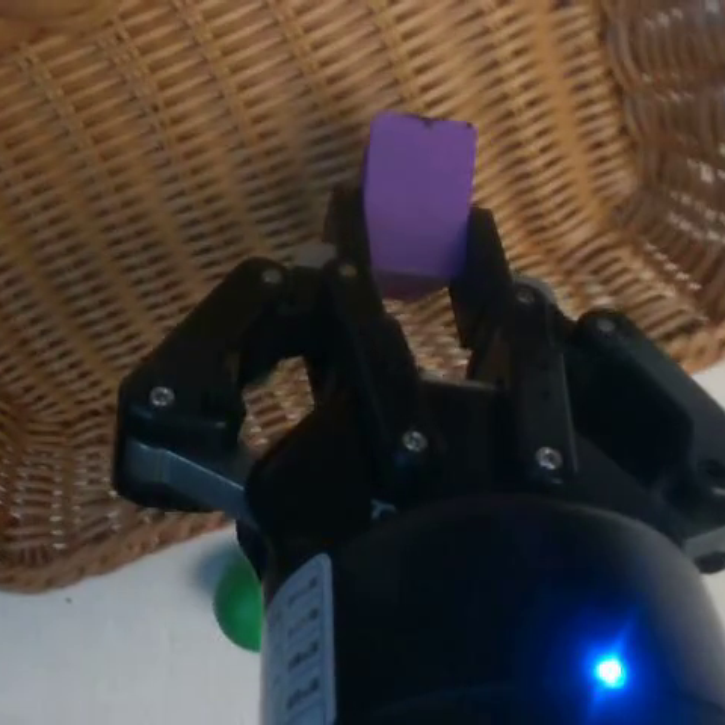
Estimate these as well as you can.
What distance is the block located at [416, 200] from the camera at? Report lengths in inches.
9
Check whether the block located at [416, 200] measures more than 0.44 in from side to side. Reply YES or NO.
YES
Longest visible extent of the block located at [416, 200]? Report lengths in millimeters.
43
